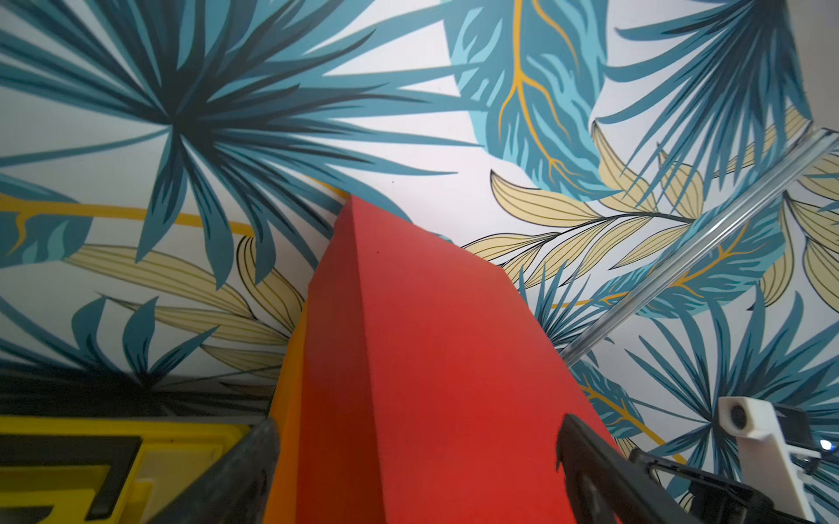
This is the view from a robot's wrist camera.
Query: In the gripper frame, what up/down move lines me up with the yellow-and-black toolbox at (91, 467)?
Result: down 8.6 in
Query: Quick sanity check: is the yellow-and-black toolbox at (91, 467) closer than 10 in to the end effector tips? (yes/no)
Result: no
